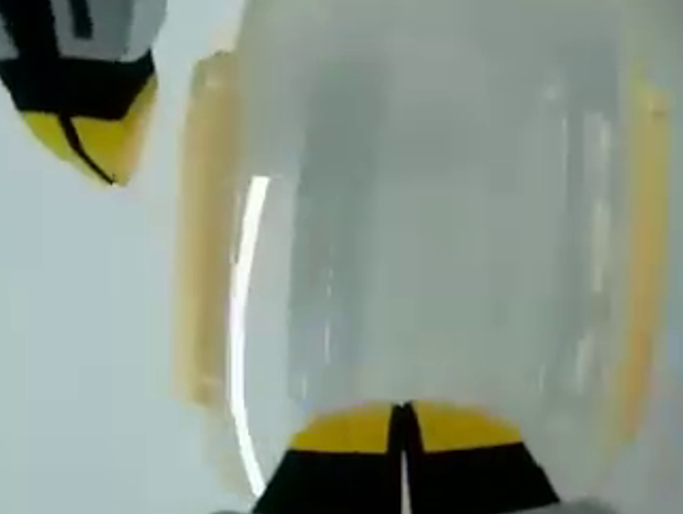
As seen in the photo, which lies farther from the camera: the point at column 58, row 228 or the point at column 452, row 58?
the point at column 58, row 228
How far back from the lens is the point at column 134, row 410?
23.6cm
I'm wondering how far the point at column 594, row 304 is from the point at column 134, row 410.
25.3cm
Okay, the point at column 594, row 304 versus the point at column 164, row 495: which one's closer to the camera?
the point at column 594, row 304
